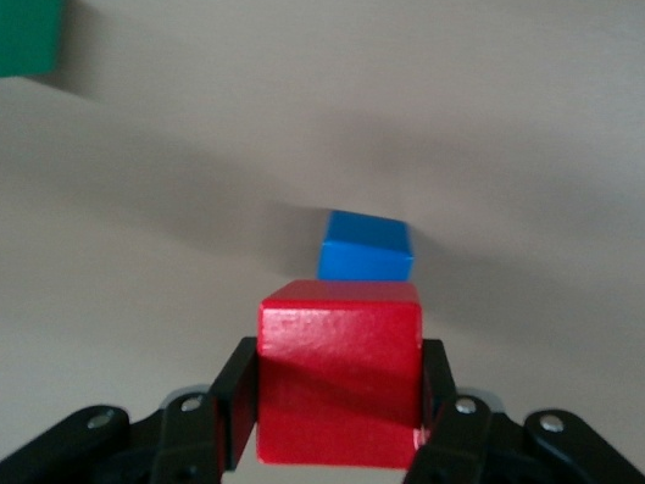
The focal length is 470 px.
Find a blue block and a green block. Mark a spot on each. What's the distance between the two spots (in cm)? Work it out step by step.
Blue block: pixel (363, 246), depth ≈ 25.6 cm
Green block: pixel (22, 3), depth ≈ 23.1 cm
Gap across the image ≈ 20.9 cm
Depth gap = 25.6 - 23.1 = 2.5 cm
Total distance = sqrt(gap across the image^2 + depth gap^2) = sqrt(20.9^2 + 2.5^2) = 21.0 cm
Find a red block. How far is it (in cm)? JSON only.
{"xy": [339, 343], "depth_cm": 14.3}
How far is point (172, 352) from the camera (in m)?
0.330
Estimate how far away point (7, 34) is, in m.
0.229
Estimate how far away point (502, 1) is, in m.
0.259
